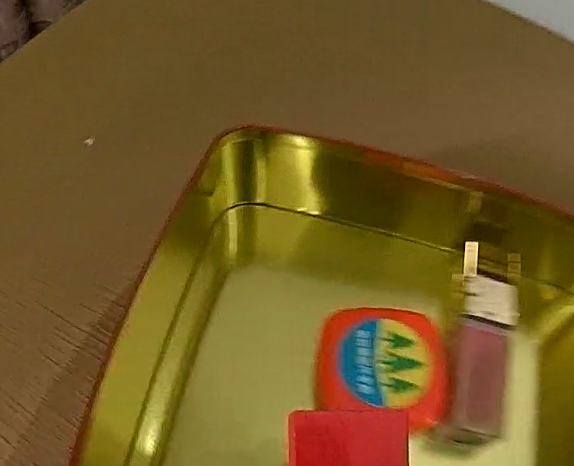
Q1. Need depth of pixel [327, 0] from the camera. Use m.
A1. 0.366 m

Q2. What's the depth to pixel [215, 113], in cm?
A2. 27.2 cm

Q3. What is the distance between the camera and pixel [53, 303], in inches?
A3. 7.9 in

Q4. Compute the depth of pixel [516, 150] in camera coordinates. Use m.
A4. 0.262 m

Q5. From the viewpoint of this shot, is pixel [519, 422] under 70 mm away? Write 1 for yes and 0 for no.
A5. 0

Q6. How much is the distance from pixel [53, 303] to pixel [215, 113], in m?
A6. 0.137 m

